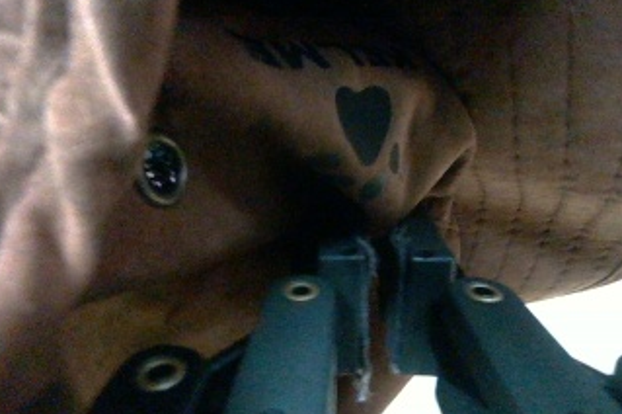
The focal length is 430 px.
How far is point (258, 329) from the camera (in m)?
0.07
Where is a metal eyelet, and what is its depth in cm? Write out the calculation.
Position in the image: (164, 170)
Endpoints: (157, 204), (171, 141)
Apparent size = √((171 - 157)² + (204 - 141)²) = 65 px
True size ≈ 1.1 cm
Distance = focal length · true size / apparent size = 430 · 1.1 / 65 = 7.3 cm
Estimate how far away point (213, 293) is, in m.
0.09
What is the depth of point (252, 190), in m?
0.08
